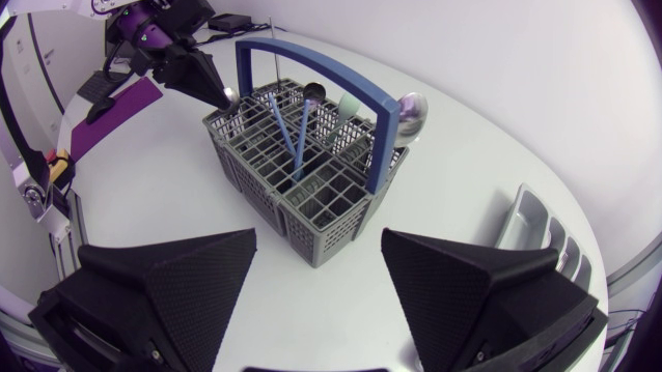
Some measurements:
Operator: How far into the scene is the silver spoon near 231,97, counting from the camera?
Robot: 0.249 m.
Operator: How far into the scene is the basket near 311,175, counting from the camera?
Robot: 0.222 m.
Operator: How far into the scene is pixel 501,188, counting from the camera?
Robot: 0.395 m.
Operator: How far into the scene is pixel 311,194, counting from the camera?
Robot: 0.220 m.
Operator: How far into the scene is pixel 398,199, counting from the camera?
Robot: 0.362 m.
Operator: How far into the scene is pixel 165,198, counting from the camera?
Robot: 0.323 m.
